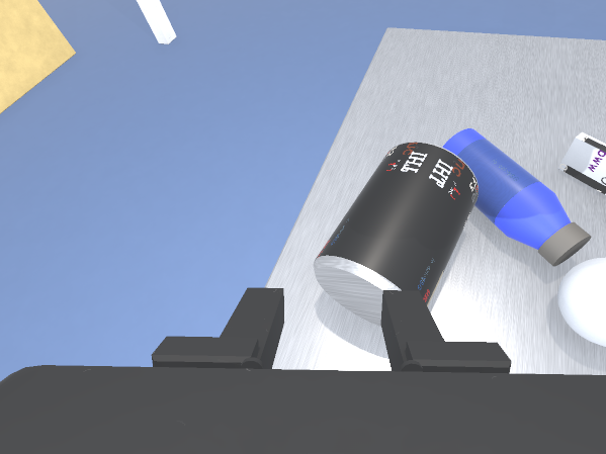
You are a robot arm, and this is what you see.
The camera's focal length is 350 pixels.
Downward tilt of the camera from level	54°
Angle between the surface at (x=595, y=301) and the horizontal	49°
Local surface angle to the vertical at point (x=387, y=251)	76°
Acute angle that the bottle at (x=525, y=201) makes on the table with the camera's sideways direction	64°
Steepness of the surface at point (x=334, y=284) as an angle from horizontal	90°
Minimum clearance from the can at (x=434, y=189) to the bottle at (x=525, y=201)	0.9 centimetres
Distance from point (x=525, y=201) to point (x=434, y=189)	7.3 centimetres
